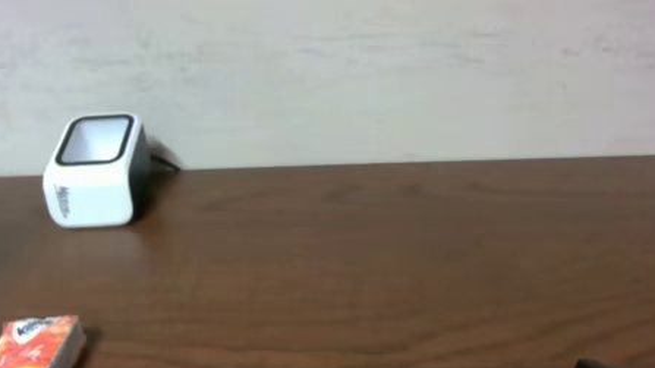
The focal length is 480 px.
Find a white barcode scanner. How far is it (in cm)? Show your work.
Position in the image: (101, 160)
Endpoints: (46, 170), (148, 170)
Size in pixels = 148 - 46 = 102 px
True size ~ 10.2 cm
Distance = focal length * true size / size in pixels = 480 * 10.2 / 102 = 48.0 cm
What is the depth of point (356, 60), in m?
0.550
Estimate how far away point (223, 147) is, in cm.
60.8
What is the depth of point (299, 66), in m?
0.554
